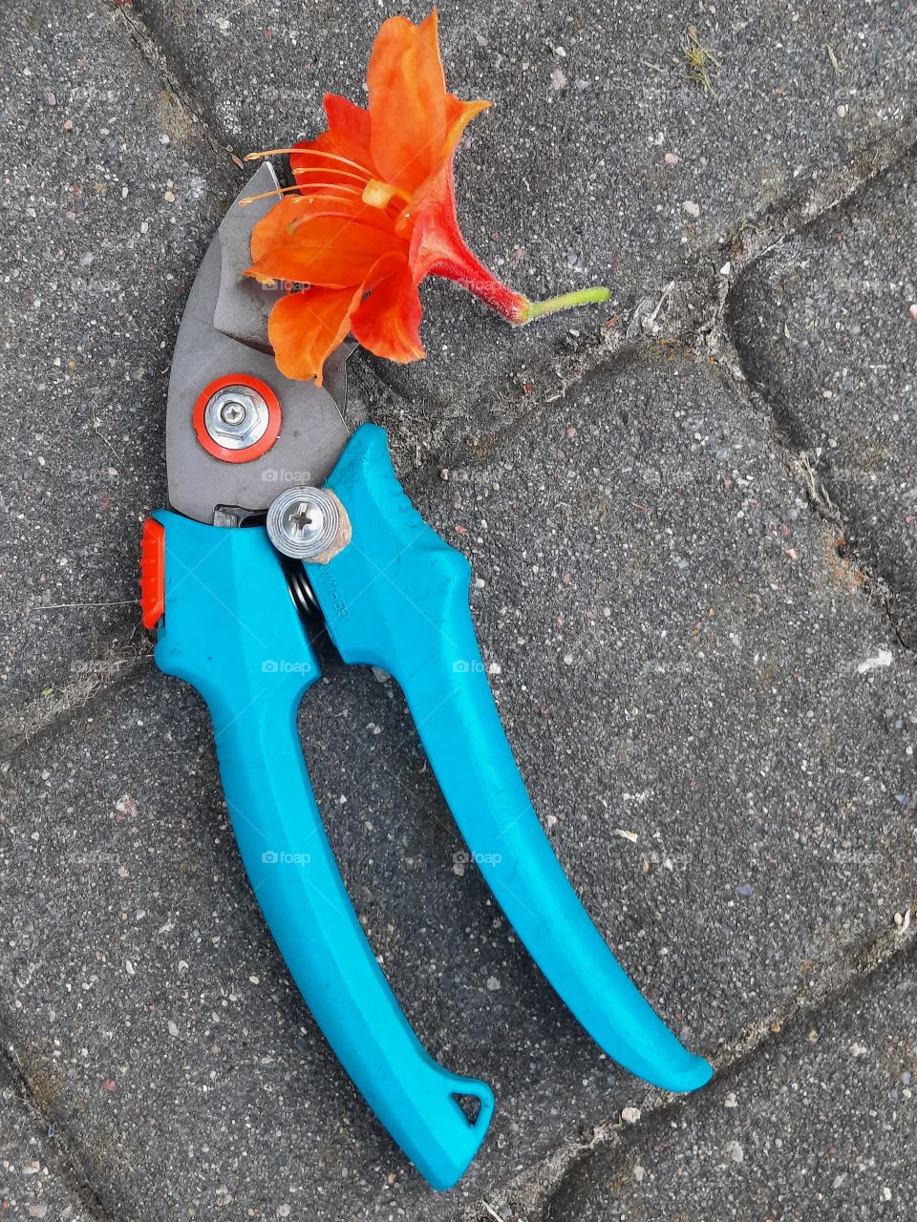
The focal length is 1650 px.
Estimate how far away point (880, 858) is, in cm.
36.3
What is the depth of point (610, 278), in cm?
36.5
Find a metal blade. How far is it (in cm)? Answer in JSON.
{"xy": [243, 357], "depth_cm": 33.3}
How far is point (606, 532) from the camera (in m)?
0.36
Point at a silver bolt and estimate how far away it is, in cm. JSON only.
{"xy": [304, 522], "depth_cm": 32.6}
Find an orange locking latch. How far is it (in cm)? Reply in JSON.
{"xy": [152, 572], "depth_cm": 33.0}
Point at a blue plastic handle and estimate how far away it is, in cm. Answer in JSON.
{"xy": [291, 840], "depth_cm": 32.6}
